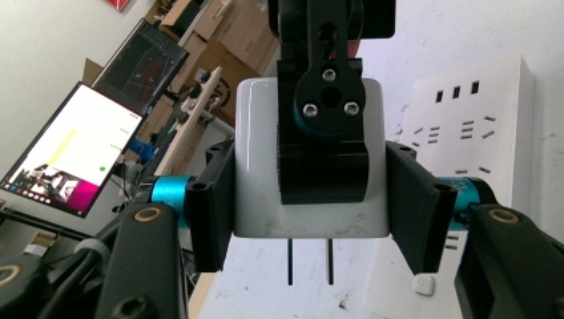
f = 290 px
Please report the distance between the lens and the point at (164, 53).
About 1.899 m from the camera.
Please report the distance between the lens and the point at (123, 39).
About 2.456 m from the camera.
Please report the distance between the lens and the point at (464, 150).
About 0.208 m from the camera.
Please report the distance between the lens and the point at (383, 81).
About 0.365 m from the camera.
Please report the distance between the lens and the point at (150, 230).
About 0.063 m from the camera.
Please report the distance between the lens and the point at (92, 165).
About 1.633 m from the camera.
